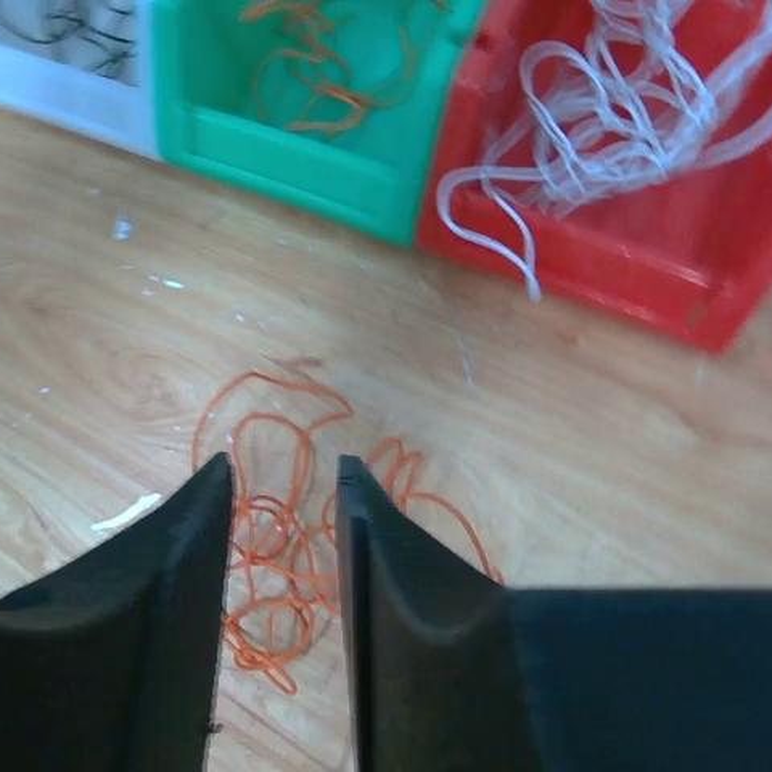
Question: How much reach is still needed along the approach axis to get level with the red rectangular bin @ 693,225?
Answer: around 14.7 cm

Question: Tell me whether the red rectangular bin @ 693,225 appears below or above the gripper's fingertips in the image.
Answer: above

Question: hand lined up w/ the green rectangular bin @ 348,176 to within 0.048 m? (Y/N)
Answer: Y

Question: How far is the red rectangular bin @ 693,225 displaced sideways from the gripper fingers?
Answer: 15.9 cm to the right

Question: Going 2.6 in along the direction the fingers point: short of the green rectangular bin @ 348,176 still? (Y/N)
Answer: Y

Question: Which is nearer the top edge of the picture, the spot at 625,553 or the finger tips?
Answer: the finger tips

